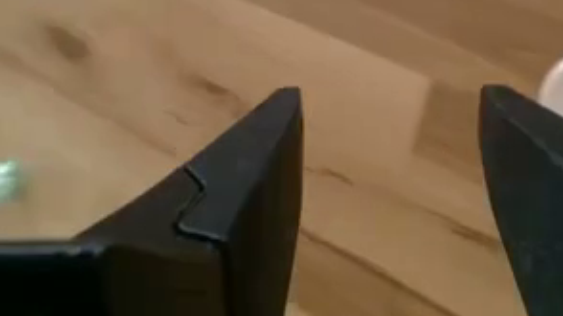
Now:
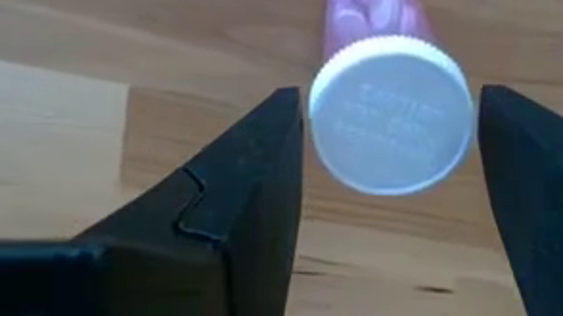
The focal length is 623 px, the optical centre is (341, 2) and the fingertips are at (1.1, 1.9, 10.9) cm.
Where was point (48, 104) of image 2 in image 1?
[377, 82]
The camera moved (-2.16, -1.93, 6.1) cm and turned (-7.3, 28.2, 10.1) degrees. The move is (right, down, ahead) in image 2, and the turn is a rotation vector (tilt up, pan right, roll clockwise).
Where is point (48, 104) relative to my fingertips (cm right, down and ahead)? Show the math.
Match in image 1: (377, 82)
Lens distortion: small
With the camera's turn undone = (377, 82) rotated by (7.3, -28.2, -10.1) degrees = (62, 26)
Disparity in y = 26 - 104 = -78 px
Pixels from centre = 26 - 2 = 24 px
Depth = (focal length · move down - pixels from centre · move ahead) / disparity = (623 · (-1.93) - 24 · 6.1) / (-78) = (-1202.39 - 146.4) / (-78) = -1348.79 / (-78) = 17.3 cm
Right of the camera = (x - centre x) · depth / focal length = (48 - 341) · 17.3 / 623 = -8.1 cm
Down from the camera = (y - centre y) · depth / focal length = (104 - 2) · 17.3 / 623 = 2.8 cm
Offset = (right, down, depth) - fingertips = (-8.1, 2.8, 17.3) - (1.1, 1.9, 10.9) = (-9.2, 0.9, 6.4) cm
Between the fingers? no
